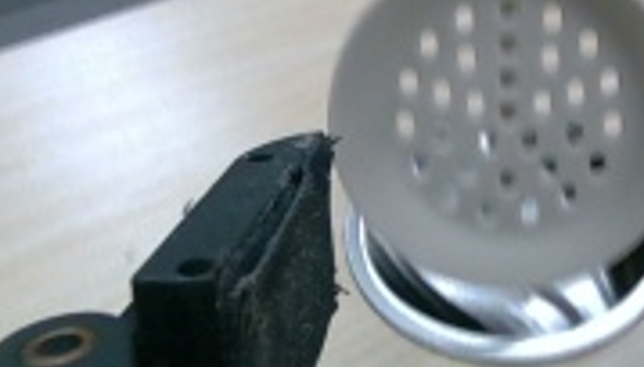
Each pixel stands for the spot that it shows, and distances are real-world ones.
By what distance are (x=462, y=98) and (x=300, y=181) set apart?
13.6cm

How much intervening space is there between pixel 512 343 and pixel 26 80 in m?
0.312

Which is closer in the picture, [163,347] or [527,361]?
[163,347]

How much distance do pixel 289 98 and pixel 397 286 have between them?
0.144 m

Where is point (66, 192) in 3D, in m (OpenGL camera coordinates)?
(-0.114, -0.003, -0.398)

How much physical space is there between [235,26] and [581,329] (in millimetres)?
283

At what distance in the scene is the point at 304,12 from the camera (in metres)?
0.482

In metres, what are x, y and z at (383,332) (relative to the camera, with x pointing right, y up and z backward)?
(0.025, -0.058, -0.312)

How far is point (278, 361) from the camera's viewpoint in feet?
0.282

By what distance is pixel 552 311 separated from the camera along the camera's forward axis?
0.298 meters

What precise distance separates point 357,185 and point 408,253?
0.029 meters

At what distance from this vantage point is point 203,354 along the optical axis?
0.074m

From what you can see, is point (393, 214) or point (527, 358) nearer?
point (393, 214)

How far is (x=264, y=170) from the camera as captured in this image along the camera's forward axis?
0.095 meters

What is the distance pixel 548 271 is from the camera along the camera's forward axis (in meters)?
0.241

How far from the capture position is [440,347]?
0.299 meters

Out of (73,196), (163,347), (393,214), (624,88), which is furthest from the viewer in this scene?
(73,196)

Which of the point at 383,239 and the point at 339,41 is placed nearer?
the point at 383,239

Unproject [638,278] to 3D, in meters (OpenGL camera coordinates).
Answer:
(0.126, -0.039, -0.298)

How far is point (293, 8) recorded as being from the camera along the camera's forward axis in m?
0.488

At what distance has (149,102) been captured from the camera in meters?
0.439

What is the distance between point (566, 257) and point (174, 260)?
18.3 cm

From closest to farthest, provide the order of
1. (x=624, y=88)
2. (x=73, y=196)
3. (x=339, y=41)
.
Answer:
1. (x=624, y=88)
2. (x=73, y=196)
3. (x=339, y=41)
